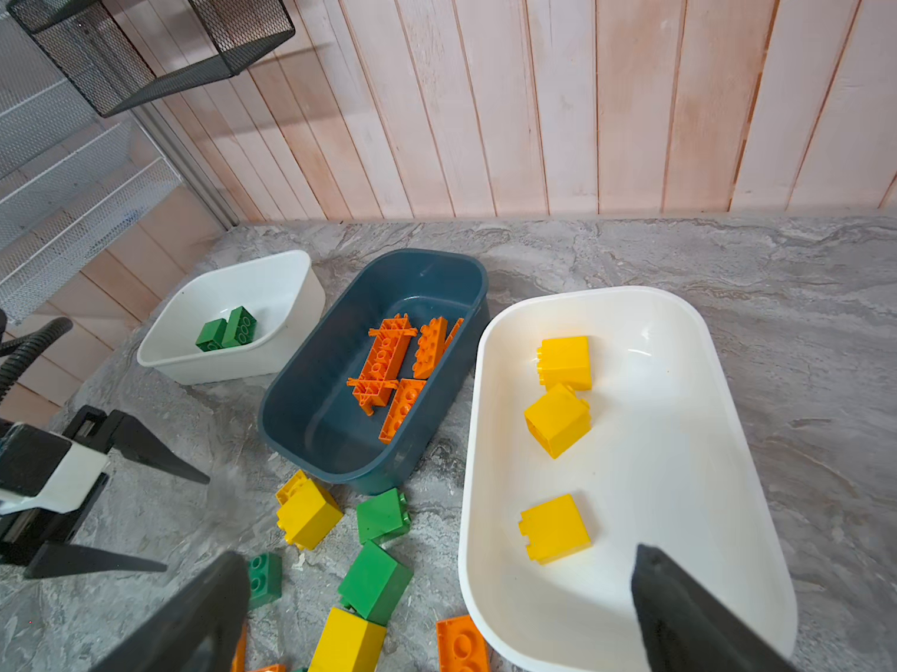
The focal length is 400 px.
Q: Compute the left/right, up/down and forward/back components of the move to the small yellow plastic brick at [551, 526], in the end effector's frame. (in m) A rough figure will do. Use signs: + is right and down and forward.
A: [+0.08, +0.14, +0.13]
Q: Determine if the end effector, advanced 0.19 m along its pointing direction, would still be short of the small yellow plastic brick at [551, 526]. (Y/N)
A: N.
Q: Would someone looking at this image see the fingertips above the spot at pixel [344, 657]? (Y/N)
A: Y.
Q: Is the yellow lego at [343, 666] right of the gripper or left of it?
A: left
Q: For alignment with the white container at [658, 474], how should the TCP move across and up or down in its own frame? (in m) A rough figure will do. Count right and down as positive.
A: [+0.16, +0.12]
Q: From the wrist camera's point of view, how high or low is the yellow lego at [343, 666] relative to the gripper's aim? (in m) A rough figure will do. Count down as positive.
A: +0.20
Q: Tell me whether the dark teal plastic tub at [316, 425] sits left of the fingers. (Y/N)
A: Y.
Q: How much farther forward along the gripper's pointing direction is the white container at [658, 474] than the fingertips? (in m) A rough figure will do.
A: 0.15
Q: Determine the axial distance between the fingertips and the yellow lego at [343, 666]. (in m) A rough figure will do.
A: 0.08
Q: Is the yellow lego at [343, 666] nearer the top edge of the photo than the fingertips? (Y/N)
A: N.
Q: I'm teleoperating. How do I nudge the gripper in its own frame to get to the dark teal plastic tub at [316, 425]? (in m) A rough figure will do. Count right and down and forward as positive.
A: [-0.12, +0.18, +0.28]
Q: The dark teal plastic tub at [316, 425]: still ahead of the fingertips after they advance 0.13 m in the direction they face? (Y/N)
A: Y.
